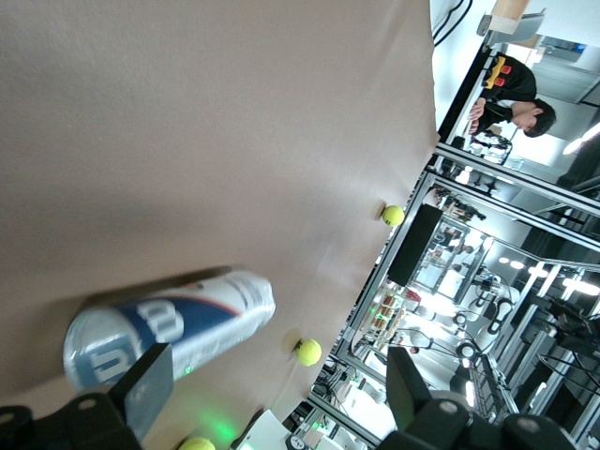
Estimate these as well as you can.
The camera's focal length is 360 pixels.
> What depth would a depth sensor at the camera report for the spot at pixel (207, 338), in centimetres? Answer in a sentence.
I'd estimate 32.5 cm.
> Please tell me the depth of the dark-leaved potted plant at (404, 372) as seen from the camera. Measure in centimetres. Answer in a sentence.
No dark-leaved potted plant in view, so I can't say.
